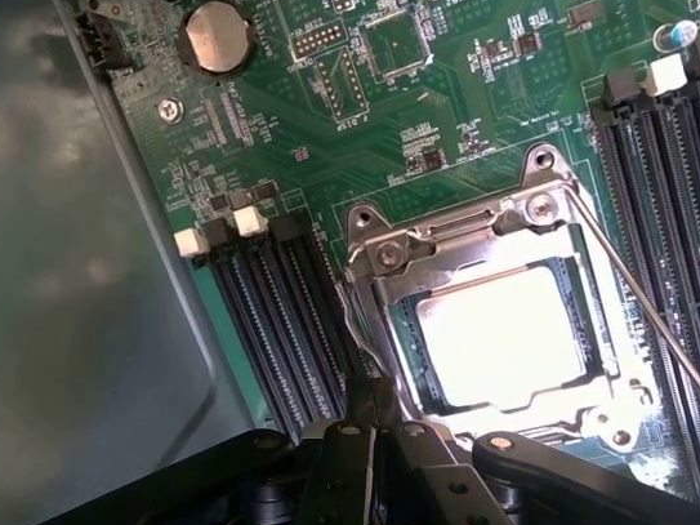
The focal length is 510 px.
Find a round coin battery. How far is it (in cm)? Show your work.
Pixel: (218, 38)
Edge pixels: (207, 3), (233, 69)
Size in the image = sqrt((233 - 207)^2 + (69 - 3)^2) = 71 px
Physical size ≈ 2.0 cm
Depth = focal length * physical size / size in the image = 510 * 2.0 / 71 = 14.4 cm
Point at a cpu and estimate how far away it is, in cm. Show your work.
Pixel: (507, 334)
Edge pixels: (433, 366), (571, 323)
Size in the image = sqrt((571 - 433)^2 + (366 - 323)^2) = 145 px
Physical size ≈ 4.4 cm
Depth = focal length * physical size / size in the image = 510 * 4.4 / 145 = 15.5 cm
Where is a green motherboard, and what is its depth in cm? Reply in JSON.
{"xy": [308, 115], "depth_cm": 15.7}
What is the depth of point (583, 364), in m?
0.156
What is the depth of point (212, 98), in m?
0.161
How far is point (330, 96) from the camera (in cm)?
15.5
